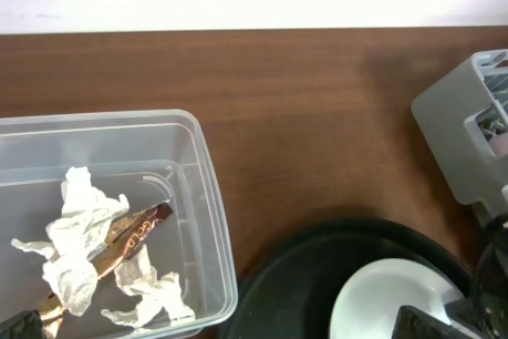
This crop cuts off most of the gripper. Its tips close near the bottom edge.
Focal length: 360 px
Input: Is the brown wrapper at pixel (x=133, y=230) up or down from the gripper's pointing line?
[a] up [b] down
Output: [b]
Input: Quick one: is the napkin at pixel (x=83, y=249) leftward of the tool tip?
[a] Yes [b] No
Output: [a]
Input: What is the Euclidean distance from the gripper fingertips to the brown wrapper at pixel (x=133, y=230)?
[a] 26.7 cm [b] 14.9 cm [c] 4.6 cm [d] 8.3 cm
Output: [a]
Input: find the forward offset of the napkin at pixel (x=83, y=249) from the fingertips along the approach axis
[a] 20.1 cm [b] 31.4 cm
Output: [a]
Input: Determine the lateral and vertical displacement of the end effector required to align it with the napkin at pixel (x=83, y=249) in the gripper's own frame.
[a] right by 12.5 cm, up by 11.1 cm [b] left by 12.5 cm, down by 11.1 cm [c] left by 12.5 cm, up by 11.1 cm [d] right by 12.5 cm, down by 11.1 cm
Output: [b]
